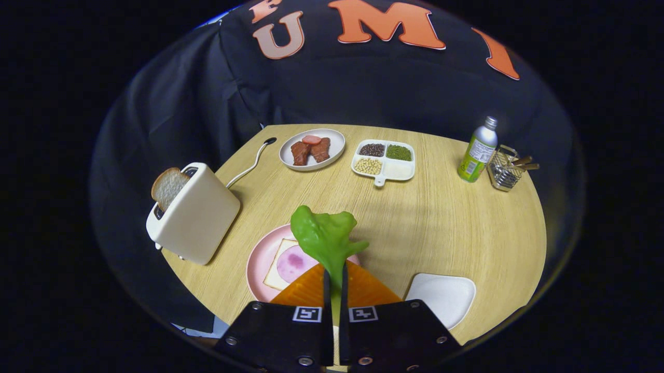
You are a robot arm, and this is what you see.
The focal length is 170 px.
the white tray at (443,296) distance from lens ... 18.5 cm.
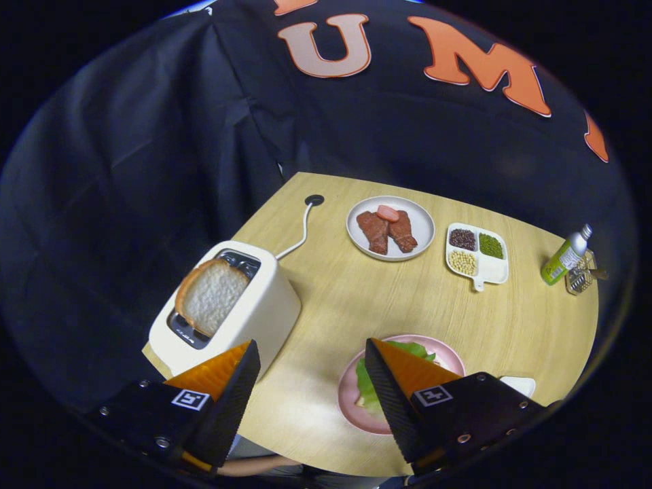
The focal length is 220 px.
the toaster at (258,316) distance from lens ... 24.2 cm.
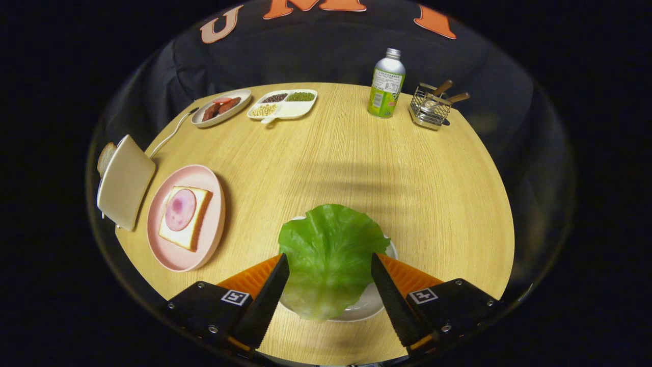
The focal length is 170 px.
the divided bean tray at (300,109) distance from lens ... 32.9 cm.
